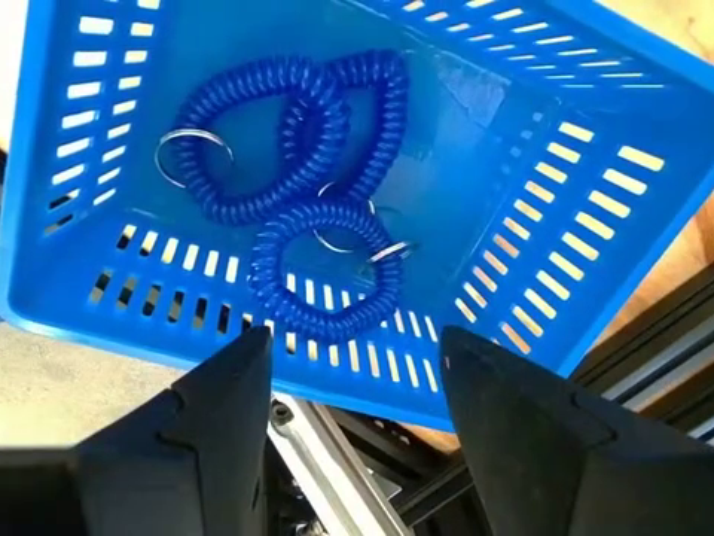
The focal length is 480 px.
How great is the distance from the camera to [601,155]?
0.15 meters

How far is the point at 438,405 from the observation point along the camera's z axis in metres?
0.15

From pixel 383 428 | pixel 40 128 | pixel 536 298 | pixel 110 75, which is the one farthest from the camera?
pixel 383 428

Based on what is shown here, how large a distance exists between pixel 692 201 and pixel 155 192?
15.3 centimetres

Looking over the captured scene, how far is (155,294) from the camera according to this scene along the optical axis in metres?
0.14

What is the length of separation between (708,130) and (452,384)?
0.293ft

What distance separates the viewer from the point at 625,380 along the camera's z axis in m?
0.21

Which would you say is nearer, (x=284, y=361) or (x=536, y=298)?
(x=284, y=361)

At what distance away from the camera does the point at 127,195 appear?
151 millimetres

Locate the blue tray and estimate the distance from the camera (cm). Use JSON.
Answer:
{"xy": [557, 195], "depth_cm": 16.0}

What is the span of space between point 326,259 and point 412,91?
64 millimetres

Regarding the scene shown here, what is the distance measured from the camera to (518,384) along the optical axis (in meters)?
0.08

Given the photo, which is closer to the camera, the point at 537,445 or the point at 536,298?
the point at 537,445

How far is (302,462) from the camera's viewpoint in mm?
190

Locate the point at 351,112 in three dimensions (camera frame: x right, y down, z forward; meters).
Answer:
(-0.002, -0.049, 0.152)

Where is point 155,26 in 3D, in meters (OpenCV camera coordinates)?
(-0.055, -0.066, 0.127)

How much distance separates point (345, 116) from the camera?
0.14 metres

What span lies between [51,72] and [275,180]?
0.07 meters
